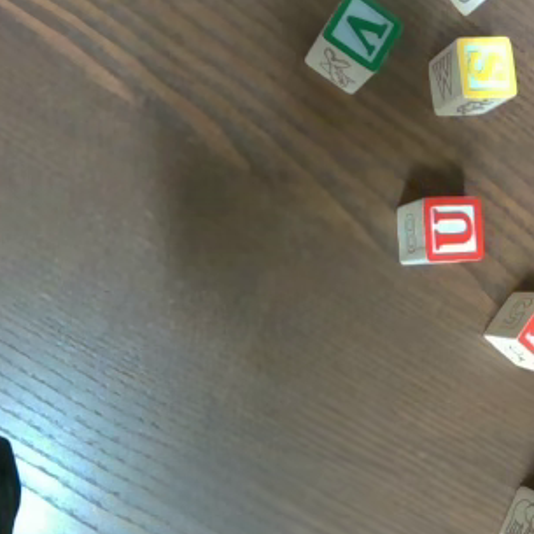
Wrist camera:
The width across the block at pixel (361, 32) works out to 3.1 centimetres.
